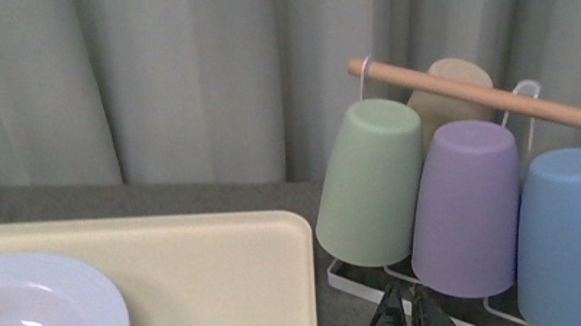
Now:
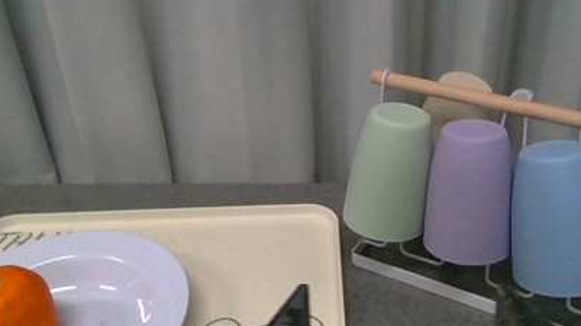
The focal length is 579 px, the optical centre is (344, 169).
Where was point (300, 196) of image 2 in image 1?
[269, 198]
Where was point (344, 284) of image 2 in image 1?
[318, 313]
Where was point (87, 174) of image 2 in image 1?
[22, 175]
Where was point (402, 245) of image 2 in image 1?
[386, 267]
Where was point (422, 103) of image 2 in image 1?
[409, 97]
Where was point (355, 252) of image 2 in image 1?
[332, 272]
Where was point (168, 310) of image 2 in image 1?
out of view
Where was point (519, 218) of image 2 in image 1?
[528, 244]
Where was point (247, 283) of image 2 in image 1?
[203, 312]
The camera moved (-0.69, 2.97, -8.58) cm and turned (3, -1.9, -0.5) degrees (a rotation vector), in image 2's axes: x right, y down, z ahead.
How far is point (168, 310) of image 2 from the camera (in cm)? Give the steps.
Same point in image 1: out of view, so can't triangulate
Depth by eye ~ 47.2 cm
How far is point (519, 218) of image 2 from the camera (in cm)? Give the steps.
Same point in image 1: (528, 244)
Lens distortion: small
With the camera's turn undone = (528, 244) rotated by (-3, 1.9, 0.5) degrees = (550, 278)
Disparity in y = 278 - 218 = 60 px
Pixels from centre = 278 - 169 = 109 px
Depth = (focal length * move down - pixels from centre * move ahead) / disparity = (579 * 2.97 - 109 * (-8.58)) / 60 = (1719.63 - (-935.22)) / 60 = 2654.85 / 60 = 44.2 cm
